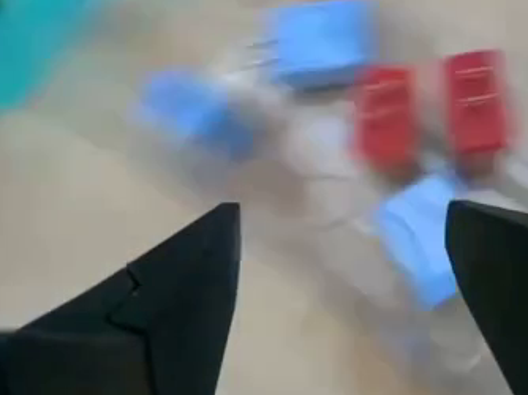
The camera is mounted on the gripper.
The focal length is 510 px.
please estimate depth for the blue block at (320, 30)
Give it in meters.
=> Its depth is about 0.295 m.
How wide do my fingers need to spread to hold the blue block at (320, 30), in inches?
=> Maybe 2.3 in.
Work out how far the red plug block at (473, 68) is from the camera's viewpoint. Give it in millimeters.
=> Roughly 235 mm.
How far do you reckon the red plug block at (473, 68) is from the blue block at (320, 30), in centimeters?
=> Roughly 9.6 cm.
